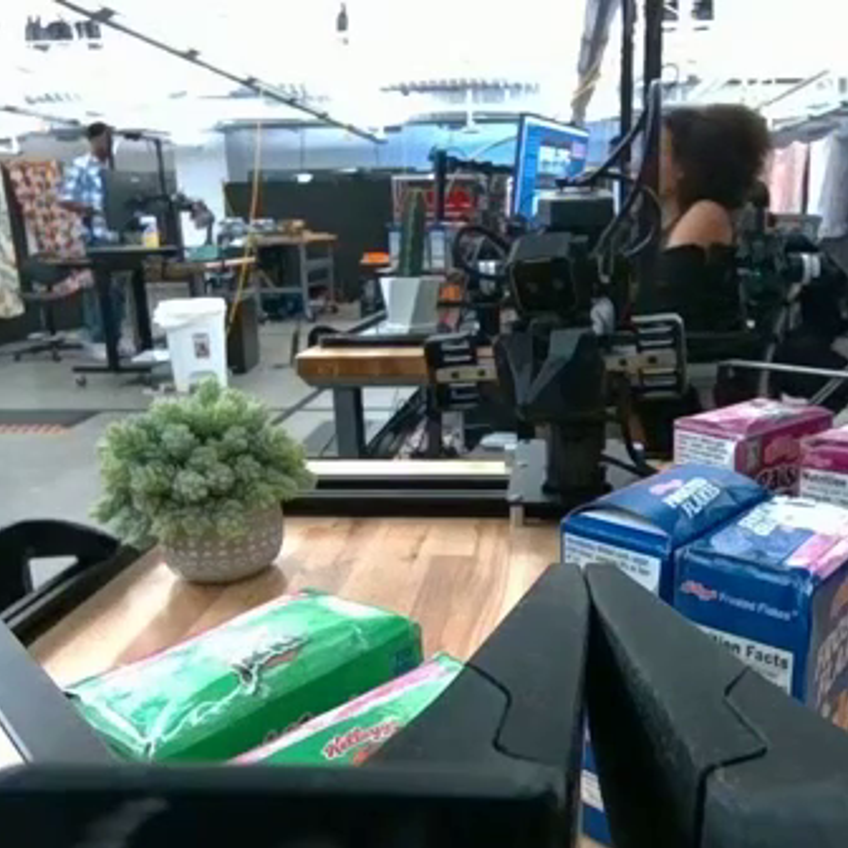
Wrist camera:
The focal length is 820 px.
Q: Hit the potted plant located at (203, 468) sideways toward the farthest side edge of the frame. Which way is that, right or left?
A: Right
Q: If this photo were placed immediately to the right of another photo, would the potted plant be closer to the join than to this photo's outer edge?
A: Yes
